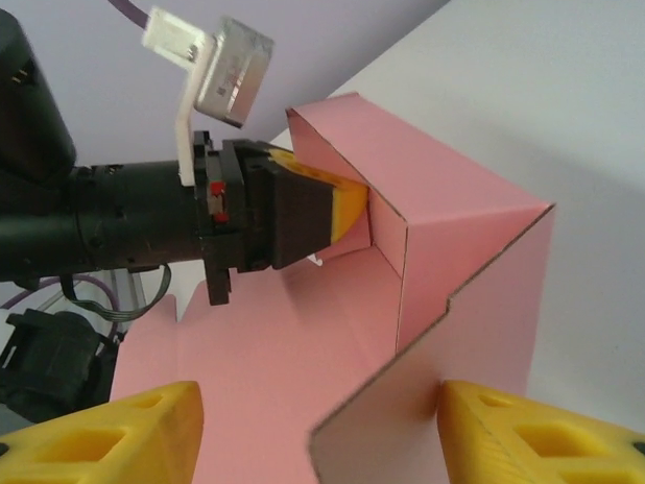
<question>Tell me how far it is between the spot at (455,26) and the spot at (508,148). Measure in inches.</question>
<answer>About 11.5 inches.</answer>
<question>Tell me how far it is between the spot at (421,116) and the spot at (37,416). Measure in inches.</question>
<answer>About 20.3 inches.</answer>
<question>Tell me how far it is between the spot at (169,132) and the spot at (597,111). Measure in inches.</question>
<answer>About 21.9 inches.</answer>
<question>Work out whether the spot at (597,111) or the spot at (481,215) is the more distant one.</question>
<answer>The spot at (597,111).</answer>
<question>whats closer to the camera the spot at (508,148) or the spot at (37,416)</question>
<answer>The spot at (37,416).</answer>
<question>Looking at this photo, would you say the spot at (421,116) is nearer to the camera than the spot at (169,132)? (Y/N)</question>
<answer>Y.</answer>
